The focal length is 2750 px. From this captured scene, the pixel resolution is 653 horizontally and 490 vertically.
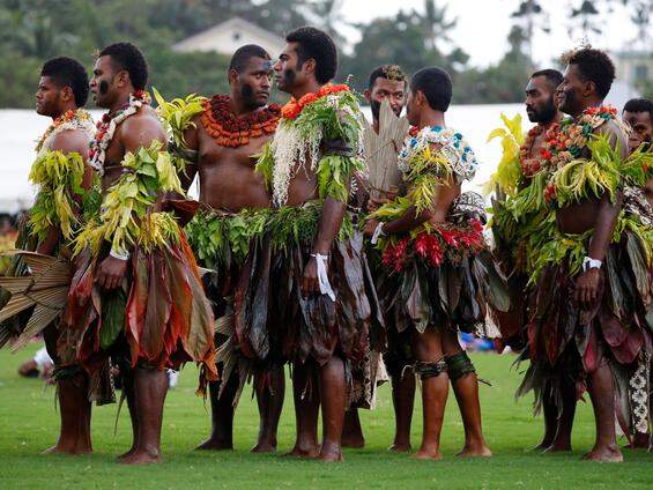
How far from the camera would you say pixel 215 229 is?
16139 mm

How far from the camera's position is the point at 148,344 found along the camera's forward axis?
14.1m

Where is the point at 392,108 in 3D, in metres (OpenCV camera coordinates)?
(0.46, -0.95, 19.10)

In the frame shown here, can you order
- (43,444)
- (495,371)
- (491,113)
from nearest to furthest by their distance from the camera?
1. (43,444)
2. (495,371)
3. (491,113)

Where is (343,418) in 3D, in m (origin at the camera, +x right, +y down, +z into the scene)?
(0.11, 1.06, 16.73)

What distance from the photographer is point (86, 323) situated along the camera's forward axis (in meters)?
14.2

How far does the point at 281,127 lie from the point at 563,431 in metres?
2.84

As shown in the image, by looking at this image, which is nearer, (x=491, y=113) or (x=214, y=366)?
(x=214, y=366)

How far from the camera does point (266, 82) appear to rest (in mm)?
16671

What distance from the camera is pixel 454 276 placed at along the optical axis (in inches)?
630

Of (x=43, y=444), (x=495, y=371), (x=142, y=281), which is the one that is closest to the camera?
(x=142, y=281)

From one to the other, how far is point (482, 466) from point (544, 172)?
252cm

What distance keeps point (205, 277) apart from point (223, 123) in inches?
37.4

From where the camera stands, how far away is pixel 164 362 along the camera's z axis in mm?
14326

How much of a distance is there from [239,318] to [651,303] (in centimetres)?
257

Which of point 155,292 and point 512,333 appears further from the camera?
point 512,333

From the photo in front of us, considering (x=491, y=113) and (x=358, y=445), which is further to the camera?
(x=491, y=113)

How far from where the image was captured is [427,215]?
15830mm

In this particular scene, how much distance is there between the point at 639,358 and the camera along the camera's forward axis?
53.1 feet

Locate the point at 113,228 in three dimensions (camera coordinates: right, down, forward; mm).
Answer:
(-1091, -86, 14099)

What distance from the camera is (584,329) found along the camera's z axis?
51.7 feet

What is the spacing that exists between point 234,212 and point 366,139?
143 cm

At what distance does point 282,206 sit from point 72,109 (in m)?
1.84
